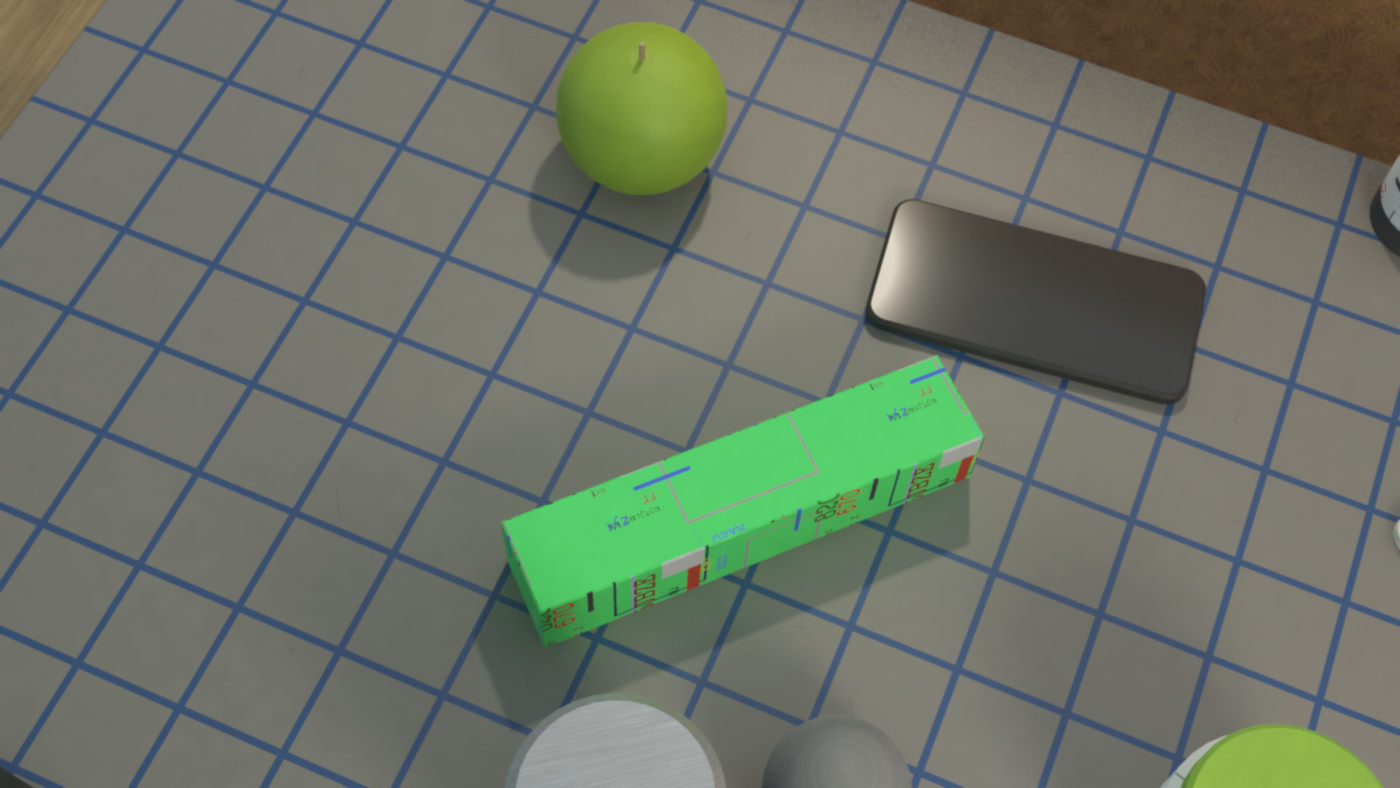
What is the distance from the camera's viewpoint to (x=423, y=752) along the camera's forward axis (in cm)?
70.6

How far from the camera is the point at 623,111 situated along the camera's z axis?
777 millimetres

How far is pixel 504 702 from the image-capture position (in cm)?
71.6

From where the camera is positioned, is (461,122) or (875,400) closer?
(875,400)

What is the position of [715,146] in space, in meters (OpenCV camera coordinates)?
(0.007, -0.112, 0.806)

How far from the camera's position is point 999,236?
2.691ft

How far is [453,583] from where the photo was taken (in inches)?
29.13

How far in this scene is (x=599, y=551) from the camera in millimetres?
706

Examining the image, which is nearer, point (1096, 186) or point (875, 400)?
point (875, 400)

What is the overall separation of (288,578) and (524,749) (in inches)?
7.30

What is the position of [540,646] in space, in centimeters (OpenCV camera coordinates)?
(-6.5, 10.3, 72.8)

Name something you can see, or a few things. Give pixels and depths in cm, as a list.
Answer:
- phone (1038, 301): 80.4 cm

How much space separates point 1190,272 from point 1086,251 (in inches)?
1.88

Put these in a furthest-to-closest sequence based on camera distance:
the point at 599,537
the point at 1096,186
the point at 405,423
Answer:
the point at 1096,186 → the point at 405,423 → the point at 599,537

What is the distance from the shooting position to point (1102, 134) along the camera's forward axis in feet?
2.821

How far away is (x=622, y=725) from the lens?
1.967 ft

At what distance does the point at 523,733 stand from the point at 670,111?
0.895 feet

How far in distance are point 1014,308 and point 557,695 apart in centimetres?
26.8
